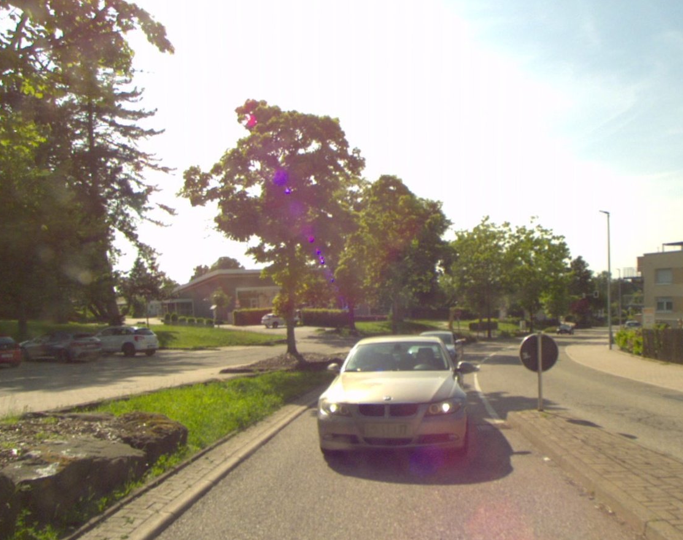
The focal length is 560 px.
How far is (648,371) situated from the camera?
1706 cm

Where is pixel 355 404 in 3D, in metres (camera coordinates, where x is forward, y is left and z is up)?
(6.87, -0.18, -1.70)

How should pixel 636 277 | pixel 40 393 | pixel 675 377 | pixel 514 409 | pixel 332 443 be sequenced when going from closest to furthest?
pixel 332 443
pixel 514 409
pixel 675 377
pixel 40 393
pixel 636 277

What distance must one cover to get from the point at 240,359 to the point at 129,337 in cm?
600

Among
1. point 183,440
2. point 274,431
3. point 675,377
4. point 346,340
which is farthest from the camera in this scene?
point 346,340

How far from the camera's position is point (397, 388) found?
702cm

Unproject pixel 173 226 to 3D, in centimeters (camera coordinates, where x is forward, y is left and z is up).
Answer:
(4331, 1261, 308)

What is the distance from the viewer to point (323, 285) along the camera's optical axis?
51.2m

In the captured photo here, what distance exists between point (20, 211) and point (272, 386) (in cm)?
2157

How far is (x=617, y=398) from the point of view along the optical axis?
11.6 meters

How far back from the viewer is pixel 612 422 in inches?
349

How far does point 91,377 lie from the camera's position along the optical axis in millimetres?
19984

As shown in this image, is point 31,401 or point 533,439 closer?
point 533,439

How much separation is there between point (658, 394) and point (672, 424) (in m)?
4.22

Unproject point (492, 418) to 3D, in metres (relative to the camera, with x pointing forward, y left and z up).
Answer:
(9.57, -2.68, -2.63)

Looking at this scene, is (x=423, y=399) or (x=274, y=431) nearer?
(x=423, y=399)

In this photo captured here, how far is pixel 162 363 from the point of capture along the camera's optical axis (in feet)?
85.6

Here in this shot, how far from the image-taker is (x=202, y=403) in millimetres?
10712

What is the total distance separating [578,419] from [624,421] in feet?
2.29

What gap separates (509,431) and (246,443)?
3927 millimetres

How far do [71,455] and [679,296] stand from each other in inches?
2438

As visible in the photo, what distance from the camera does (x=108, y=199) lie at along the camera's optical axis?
3795cm

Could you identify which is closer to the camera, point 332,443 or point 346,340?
point 332,443
